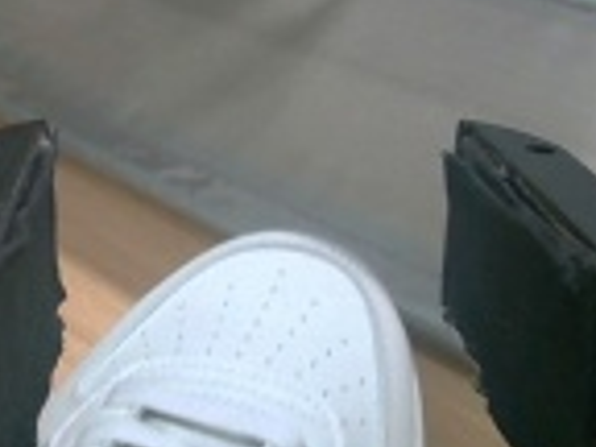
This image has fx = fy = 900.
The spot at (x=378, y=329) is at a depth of 24.5 cm.
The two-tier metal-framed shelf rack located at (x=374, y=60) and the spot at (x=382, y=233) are 12.4 cm apart.
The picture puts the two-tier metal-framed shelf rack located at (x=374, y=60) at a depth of 44.0 cm.
